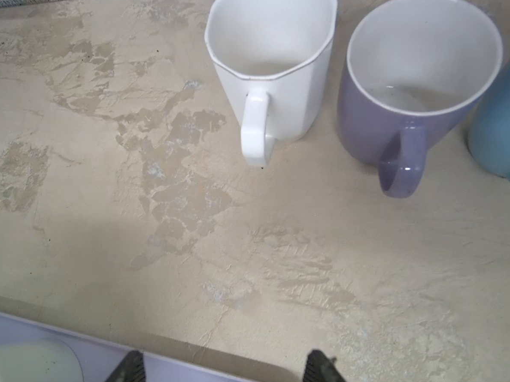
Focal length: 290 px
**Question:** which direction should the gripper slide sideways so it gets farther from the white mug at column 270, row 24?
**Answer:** left

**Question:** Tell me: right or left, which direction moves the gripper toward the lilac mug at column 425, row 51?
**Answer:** right

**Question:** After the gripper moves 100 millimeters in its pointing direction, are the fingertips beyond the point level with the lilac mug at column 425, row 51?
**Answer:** nope

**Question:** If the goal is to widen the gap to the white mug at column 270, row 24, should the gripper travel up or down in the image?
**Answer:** down

